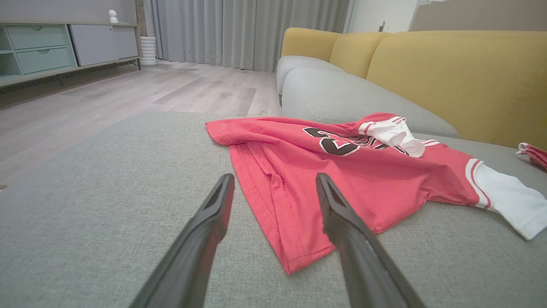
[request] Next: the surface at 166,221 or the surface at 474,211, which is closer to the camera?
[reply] surface at 166,221
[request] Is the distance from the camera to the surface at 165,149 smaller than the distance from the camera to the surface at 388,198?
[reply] no
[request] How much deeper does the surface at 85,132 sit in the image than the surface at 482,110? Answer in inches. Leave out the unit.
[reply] 16.5
